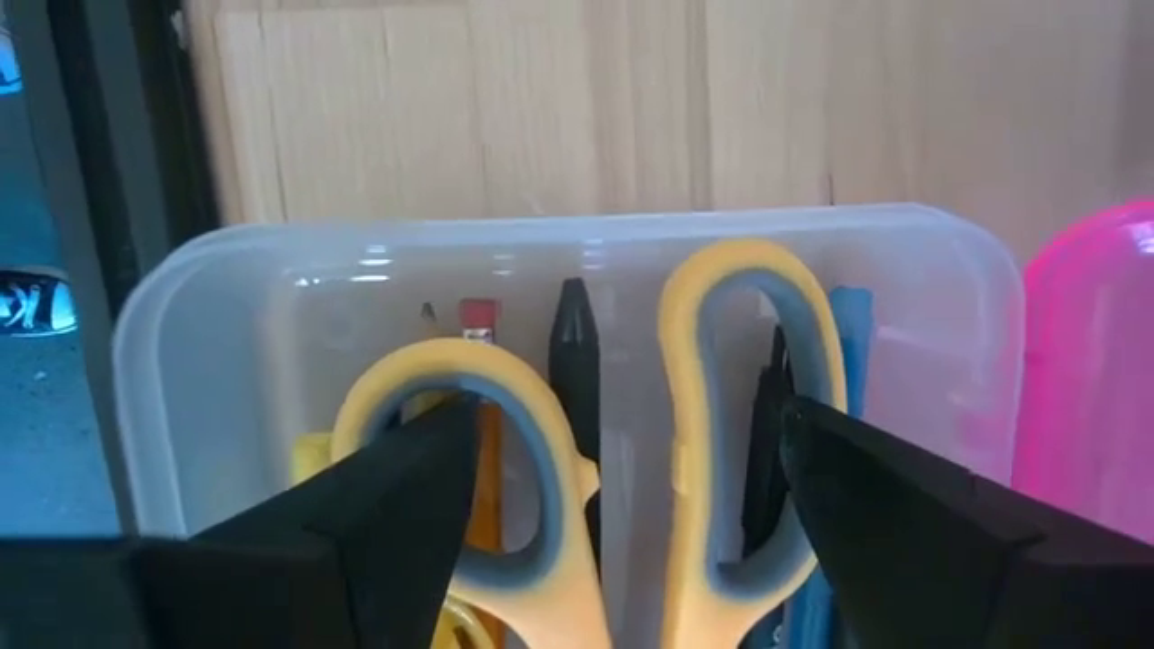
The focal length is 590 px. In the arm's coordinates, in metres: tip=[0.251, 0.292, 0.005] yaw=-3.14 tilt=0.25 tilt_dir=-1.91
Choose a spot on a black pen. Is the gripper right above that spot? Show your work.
Black pen: at (576, 361)
Where the gripper would land: (623, 411)
Error right in the image ≈ -0.010 m
Error up in the image ≈ 0.012 m
Image right, in the arm's axes = (cos(yaw), sin(yaw)) = (cos(-3.14), sin(-3.14)) = (-1.000, -0.002)
Image up, in the arm's axes = (-sin(yaw), cos(yaw)) = (0.002, -1.000)
Move = error right × image right + error up × image up = -0.010 × (-1.000, -0.002) + 0.012 × (0.002, -1.000) = (0.010, -0.012) m
Goal = tip + move = (0.251, 0.292) + (0.010, -0.012) = (0.261, 0.280) m
Length of the move = √(0.010² + (-0.012)²) = 0.016 m
Lined up (within 0.02 m)? 0.016 < 0.02, so yes
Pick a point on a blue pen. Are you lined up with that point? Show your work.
Blue pen: at (850, 325)
Where the gripper would land: (623, 411)
Error right in the image ≈ 0.044 m
Error up in the image ≈ 0.018 m
Image right, in the arm's axes = (cos(yaw), sin(yaw)) = (cos(-3.14), sin(-3.14)) = (-1.000, -0.002)
Image up, in the arm's axes = (-sin(yaw), cos(yaw)) = (0.002, -1.000)
Move = error right × image right + error up × image up = 0.044 × (-1.000, -0.002) + 0.018 × (0.002, -1.000) = (-0.044, -0.018) m
Goal = tip + move = (0.251, 0.292) + (-0.044, -0.018) = (0.207, 0.274) m
Length of the move = √((-0.044)² + (-0.018)²) = 0.048 m
Lined up (within 0.02 m)? 0.048 ≥ 0.02, so no
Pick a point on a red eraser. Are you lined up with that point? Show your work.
Red eraser: at (476, 323)
Where the gripper would land: (623, 411)
Error right in the image ≈ -0.029 m
Error up in the image ≈ 0.018 m
Image right, in the arm's axes = (cos(yaw), sin(yaw)) = (cos(-3.14), sin(-3.14)) = (-1.000, -0.002)
Image up, in the arm's axes = (-sin(yaw), cos(yaw)) = (0.002, -1.000)
Move = error right × image right + error up × image up = -0.029 × (-1.000, -0.002) + 0.018 × (0.002, -1.000) = (0.029, -0.018) m
Goal = tip + move = (0.251, 0.292) + (0.029, -0.018) = (0.280, 0.274) m
Length of the move = √(0.029² + (-0.018)²) = 0.034 m
Lined up (within 0.02 m)? 0.034 ≥ 0.02, so no
